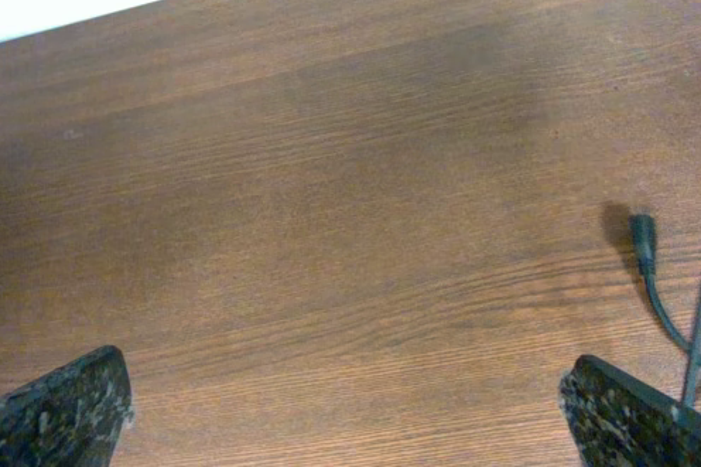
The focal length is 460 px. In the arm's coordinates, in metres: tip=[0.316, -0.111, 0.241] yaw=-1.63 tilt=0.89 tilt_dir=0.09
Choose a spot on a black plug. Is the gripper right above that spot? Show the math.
Black plug: at (643, 228)
Where the gripper would land: (418, 404)
Offset right in the picture ≈ 0.168 m
Offset up in the picture ≈ 0.118 m
Picture right, in the arm's axes = (cos(yaw), sin(yaw)) = (cos(-1.63), sin(-1.63)) = (-0.059, -0.998)
Picture up, in the arm's axes = (-sin(yaw), cos(yaw)) = (0.998, -0.059)
Move = offset right × picture right + offset up × picture up = 0.168 × (-0.059, -0.998) + 0.118 × (0.998, -0.059) = (0.108, -0.175) m
Goal = tip + move = (0.316, -0.111) + (0.108, -0.175) = (0.424, -0.286) m
Distance to move = √(0.108² + (-0.175)²) = 0.206 m
Lined up (within 0.02 m)? 0.206 ≥ 0.02, so no
